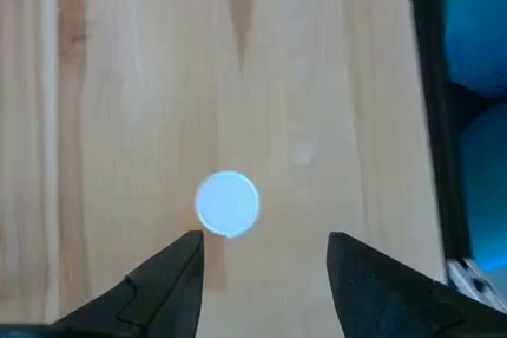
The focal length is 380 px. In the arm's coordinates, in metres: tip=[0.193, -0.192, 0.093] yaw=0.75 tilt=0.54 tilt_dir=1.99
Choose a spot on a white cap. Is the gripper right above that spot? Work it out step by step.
White cap: pixel (226, 202)
Spot straight below the gripper: (218, 247)
Error right in the picture ~ -0.005 m (measured in the arm's xy plane; from this camera angle, the point appears right of the landing spot)
Error up in the picture ~ 0.020 m
Picture right, in the arm's axes = (cos(yaw), sin(yaw)) = (cos(0.75), sin(0.75)) = (0.732, 0.682)
Picture up, in the arm's axes = (-sin(yaw), cos(yaw)) = (-0.682, 0.732)
Move = error right * picture right + error up * picture up = -0.005 * (0.732, 0.682) + 0.020 * (-0.682, 0.732) = (-0.017, 0.011) m
New position = tip + move = (0.193, -0.192) + (-0.017, 0.011) = (0.176, -0.181) m
Distance to move = sqrt((-0.017)**2 + 0.011**2) = 0.02025 m
Lined up (within 0.02 m)? 0.02025 >= 0.02, so no
